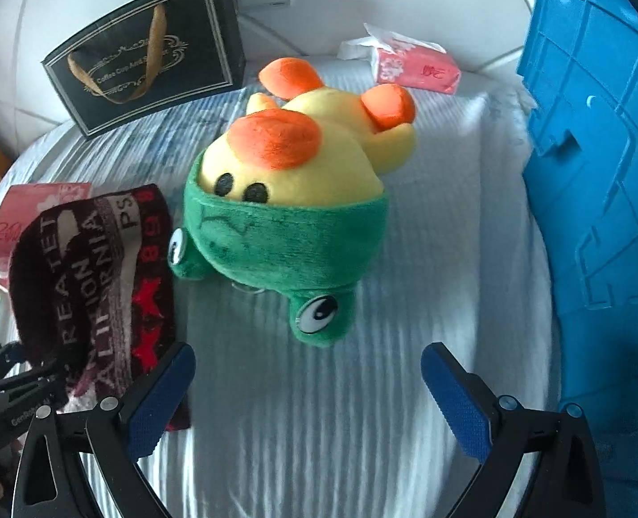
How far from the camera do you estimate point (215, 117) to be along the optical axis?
0.28m

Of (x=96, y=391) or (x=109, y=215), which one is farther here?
(x=109, y=215)

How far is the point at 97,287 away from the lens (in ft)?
0.51

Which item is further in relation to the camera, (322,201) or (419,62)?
(419,62)

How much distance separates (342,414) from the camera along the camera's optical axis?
14.7 cm

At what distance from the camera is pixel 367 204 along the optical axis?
12.6cm

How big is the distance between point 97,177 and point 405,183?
35.6cm

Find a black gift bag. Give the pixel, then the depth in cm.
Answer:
(144, 53), 21.4 cm

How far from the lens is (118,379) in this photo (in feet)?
0.43

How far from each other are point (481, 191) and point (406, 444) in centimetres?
21.5

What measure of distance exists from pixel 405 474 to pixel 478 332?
0.346 feet

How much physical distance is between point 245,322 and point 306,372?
0.05 meters

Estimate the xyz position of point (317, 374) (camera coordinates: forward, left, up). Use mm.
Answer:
(159, 0, -71)

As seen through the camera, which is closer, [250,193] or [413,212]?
[250,193]

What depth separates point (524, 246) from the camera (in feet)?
0.63

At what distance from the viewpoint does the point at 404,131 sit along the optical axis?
6.23 inches

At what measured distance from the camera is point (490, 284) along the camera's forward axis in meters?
0.18

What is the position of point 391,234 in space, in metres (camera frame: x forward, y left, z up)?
(0.201, -0.054, 0.018)

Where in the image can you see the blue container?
(603, 182)
